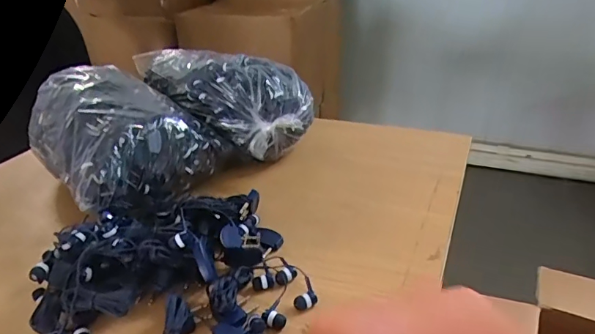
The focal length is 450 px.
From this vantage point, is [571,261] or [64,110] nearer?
[64,110]

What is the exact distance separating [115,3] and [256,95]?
131.0cm

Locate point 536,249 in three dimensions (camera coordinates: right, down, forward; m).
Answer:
(0.822, 0.284, 1.550)

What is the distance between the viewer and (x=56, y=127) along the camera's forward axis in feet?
1.60

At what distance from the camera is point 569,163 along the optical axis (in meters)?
1.86

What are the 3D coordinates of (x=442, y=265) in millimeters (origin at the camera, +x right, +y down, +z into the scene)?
(130, 88, 403)

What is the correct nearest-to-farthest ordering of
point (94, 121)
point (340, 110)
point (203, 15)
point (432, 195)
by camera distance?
point (94, 121) < point (432, 195) < point (203, 15) < point (340, 110)

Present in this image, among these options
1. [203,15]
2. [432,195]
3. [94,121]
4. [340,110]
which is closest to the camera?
[94,121]

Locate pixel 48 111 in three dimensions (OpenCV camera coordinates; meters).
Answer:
(-0.281, -0.062, 0.508)

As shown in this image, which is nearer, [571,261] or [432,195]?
[432,195]

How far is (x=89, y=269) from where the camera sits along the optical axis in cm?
37.3

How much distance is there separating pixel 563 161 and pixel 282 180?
171.5 cm

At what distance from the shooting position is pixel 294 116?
0.53 m

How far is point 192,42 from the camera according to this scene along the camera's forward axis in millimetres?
1591

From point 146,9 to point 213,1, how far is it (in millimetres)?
256

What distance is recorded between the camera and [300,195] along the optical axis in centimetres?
53.8

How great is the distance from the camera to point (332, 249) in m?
0.44

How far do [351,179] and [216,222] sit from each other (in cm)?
18.8

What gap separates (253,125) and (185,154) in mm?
86

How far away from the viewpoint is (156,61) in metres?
0.64

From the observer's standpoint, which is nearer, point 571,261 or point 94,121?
point 94,121

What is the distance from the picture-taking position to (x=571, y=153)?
1.85m

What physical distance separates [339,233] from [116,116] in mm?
263
